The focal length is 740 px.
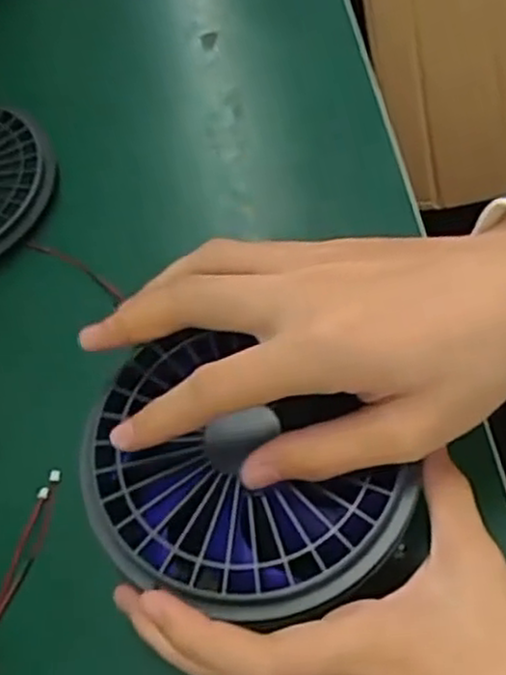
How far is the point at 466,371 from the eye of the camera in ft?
0.821

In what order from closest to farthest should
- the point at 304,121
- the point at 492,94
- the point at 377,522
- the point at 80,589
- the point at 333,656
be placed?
the point at 333,656, the point at 377,522, the point at 80,589, the point at 304,121, the point at 492,94

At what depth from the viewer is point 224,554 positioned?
0.879 ft

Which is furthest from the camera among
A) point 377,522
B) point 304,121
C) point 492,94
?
point 492,94

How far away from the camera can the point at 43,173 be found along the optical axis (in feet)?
1.491

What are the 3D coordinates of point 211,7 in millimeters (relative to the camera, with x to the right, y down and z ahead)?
(-28, -224, 530)

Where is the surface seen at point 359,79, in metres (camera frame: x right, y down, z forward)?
(0.070, -0.166, 0.500)

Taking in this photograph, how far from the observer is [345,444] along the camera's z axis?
0.858 feet

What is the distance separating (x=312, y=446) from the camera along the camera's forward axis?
26.4 centimetres

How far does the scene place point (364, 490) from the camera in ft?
0.896

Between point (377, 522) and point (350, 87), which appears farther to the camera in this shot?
point (350, 87)

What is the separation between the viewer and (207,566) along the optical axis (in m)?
0.267

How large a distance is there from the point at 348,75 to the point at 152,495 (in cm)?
33.2

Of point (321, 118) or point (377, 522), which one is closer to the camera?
point (377, 522)

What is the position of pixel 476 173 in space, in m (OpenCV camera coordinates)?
(0.205, -0.149, 0.696)

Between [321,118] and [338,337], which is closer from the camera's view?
[338,337]

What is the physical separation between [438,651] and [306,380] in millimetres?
106

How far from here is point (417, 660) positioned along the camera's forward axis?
246 mm

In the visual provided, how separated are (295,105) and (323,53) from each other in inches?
2.03

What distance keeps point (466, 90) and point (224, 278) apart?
0.469 meters

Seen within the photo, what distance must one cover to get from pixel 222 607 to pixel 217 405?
7.5cm

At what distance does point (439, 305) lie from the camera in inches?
9.84

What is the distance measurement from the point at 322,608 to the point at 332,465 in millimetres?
53
